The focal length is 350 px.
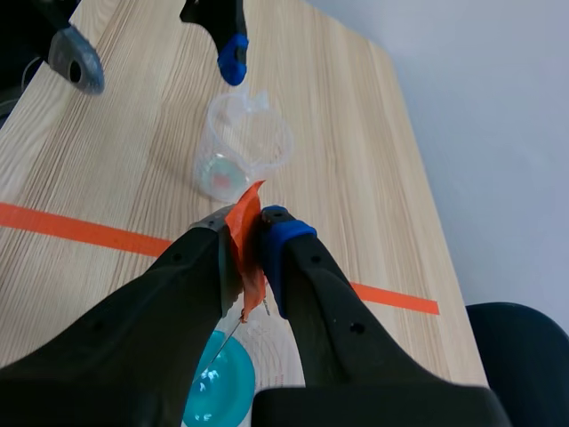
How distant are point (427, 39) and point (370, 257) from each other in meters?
0.608

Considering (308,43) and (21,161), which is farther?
(308,43)

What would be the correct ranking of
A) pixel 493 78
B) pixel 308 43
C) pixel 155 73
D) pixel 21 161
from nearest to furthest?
pixel 21 161 → pixel 155 73 → pixel 308 43 → pixel 493 78

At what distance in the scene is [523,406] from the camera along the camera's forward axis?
0.452 m

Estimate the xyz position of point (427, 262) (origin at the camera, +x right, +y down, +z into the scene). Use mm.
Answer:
(208, 78, 524)

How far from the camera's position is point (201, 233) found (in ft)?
0.325

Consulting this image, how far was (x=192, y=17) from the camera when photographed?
259mm

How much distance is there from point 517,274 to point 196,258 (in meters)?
1.146

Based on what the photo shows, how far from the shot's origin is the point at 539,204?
864 millimetres

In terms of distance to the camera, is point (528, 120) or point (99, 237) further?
point (528, 120)

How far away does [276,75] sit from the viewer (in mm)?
568

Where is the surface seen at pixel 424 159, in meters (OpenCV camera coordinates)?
(0.370, -0.142, 0.954)

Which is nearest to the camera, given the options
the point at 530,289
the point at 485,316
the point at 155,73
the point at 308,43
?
the point at 155,73

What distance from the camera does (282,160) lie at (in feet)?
1.197

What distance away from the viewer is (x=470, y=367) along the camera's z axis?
0.460 m

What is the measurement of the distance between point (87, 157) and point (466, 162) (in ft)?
2.860

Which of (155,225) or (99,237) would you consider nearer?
(99,237)

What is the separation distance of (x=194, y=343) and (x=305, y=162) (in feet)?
1.386

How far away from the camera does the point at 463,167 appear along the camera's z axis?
0.914m

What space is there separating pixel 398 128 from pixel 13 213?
626 mm

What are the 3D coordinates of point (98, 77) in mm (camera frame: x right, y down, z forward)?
(-94, -66, 169)

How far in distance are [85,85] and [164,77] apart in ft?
0.962

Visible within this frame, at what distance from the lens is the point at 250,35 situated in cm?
58.9
